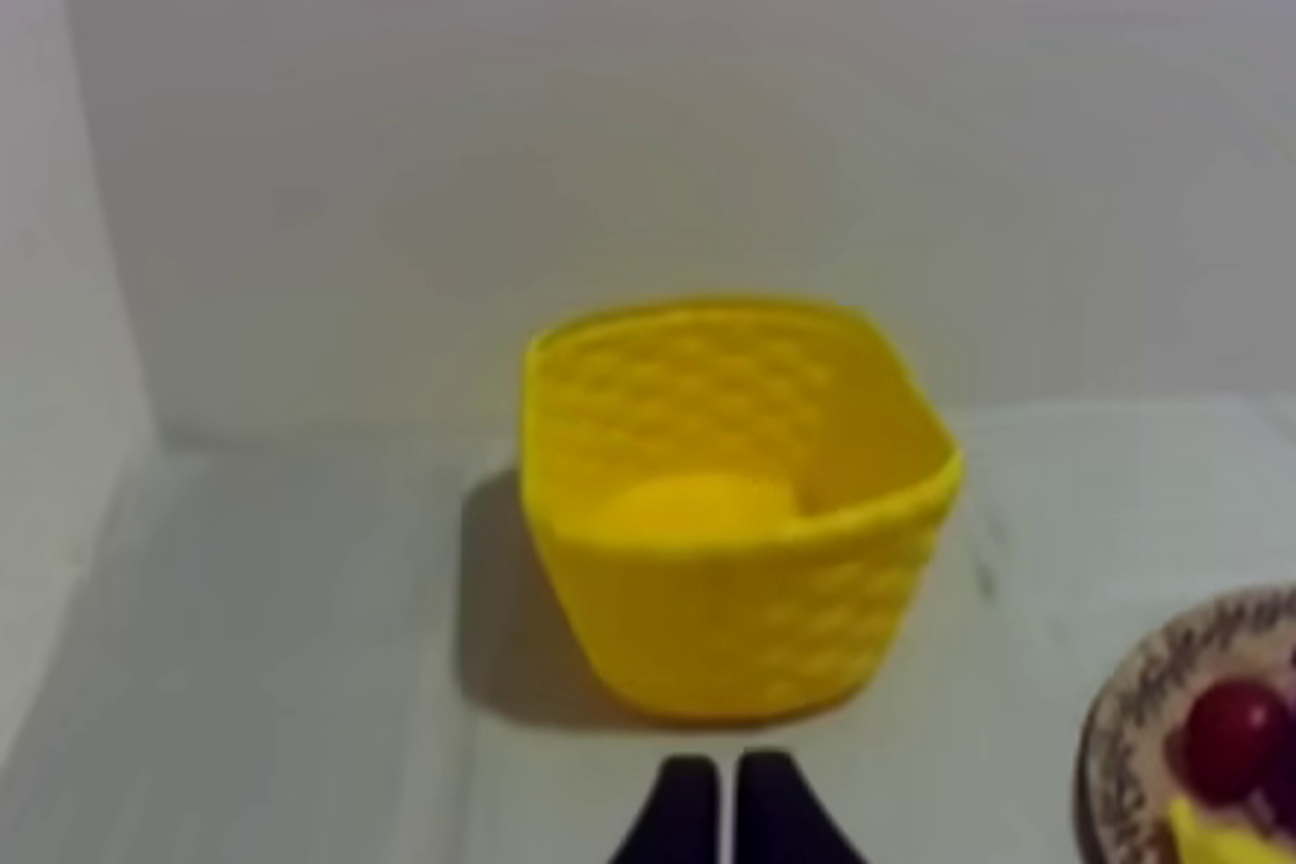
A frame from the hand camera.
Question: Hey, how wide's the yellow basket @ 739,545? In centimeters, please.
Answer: 17.9 cm

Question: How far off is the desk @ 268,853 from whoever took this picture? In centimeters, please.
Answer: 45.9 cm

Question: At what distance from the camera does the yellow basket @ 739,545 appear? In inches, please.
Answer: 17.6 in

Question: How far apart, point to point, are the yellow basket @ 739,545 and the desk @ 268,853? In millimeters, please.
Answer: 243 mm

